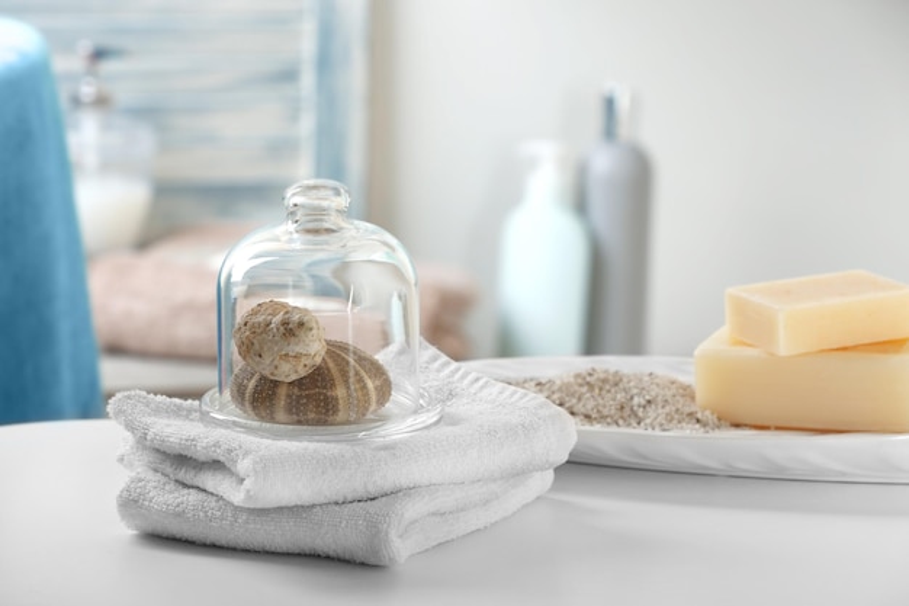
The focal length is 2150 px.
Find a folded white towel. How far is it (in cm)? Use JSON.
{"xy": [353, 468], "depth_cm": 85.8}
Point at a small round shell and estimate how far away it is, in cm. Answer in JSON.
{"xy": [317, 390], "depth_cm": 91.6}
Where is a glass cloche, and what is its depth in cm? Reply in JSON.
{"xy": [318, 327], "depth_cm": 92.2}
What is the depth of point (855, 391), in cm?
102.1
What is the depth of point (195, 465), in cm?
89.0
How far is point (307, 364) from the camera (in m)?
0.915
